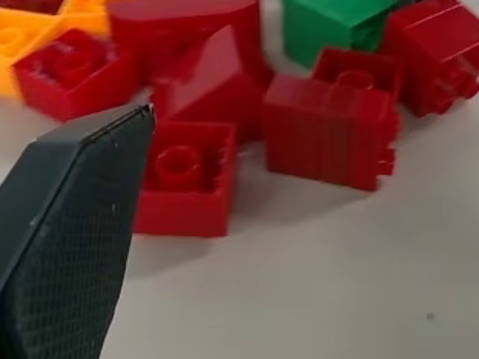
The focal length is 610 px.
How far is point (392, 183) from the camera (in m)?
0.206
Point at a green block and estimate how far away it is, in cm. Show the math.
Location: (335, 8)
Opposite edges: (283, 26), (394, 1)
Span in the image = √((394 − 283)² + (26 − 1)²) = 114 px
Physical span ≈ 4.7 cm
Depth = focal length × physical span / span in the image = 610 × 4.7 / 114 = 25.1 cm
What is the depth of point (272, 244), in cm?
18.2
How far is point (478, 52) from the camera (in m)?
0.220
